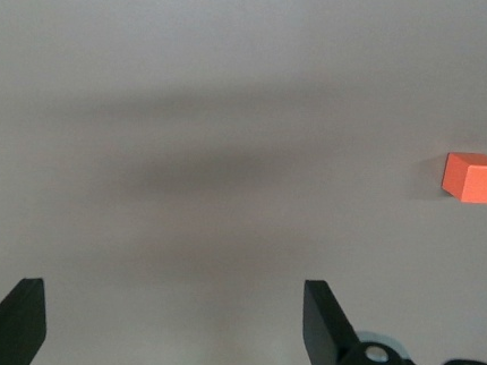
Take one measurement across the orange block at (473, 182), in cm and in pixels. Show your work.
True size ≈ 6.1 cm
Opposite edges: (470, 203), (479, 155)
Size in pixels = √((479 − 470)² + (203 − 155)²) = 49 px
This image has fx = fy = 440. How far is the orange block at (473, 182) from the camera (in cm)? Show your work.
Depth = focal length × true size / size in pixels = 440 × 6.1 / 49 = 54.8 cm
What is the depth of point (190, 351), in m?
0.64
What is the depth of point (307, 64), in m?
0.54
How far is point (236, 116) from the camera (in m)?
0.55
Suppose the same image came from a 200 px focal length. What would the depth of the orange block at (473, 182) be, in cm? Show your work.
Depth = focal length × true size / size in pixels = 200 × 6.1 / 49 = 24.9 cm
